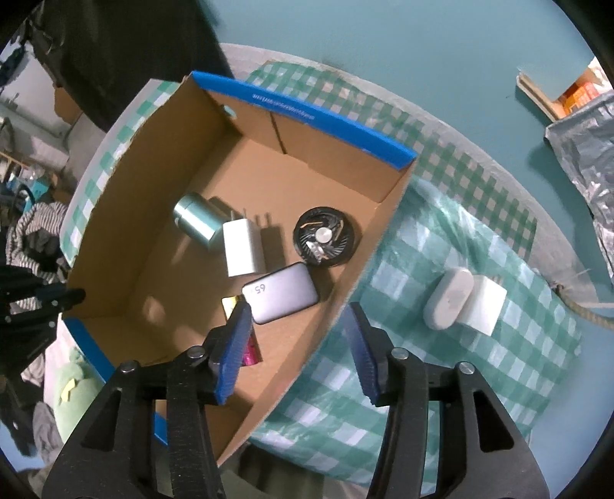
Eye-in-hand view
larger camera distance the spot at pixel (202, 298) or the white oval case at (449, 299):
The spot at pixel (202, 298).
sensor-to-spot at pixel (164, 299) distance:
25.9 centimetres.
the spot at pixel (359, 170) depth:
20.5 centimetres.
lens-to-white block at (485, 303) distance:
19.6 centimetres.
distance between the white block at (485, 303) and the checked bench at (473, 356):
7.8 centimetres.
